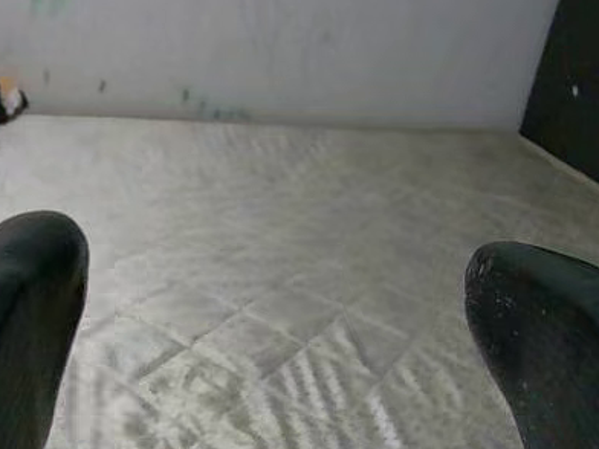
Question: Which one is deeper in the image, the spot at pixel (521, 268) or the spot at pixel (208, 92)?
Answer: Of the pair the spot at pixel (208, 92) and the spot at pixel (521, 268), the one farther out is the spot at pixel (208, 92).

Question: Of the spot at pixel (49, 118) and the spot at pixel (592, 402), which one is farther from the camera?
Answer: Of the spot at pixel (592, 402) and the spot at pixel (49, 118), the one with the larger depth is the spot at pixel (49, 118).

Question: Between the spot at pixel (216, 129) and the spot at pixel (203, 377), what's closest to the camera?
Answer: Comparing the spot at pixel (216, 129) with the spot at pixel (203, 377), the nearer to the camera is the spot at pixel (203, 377).

Question: How far into the scene is the spot at pixel (179, 206), counting from the camera?
Answer: The range from the camera to the spot at pixel (179, 206) is 40.4 in.

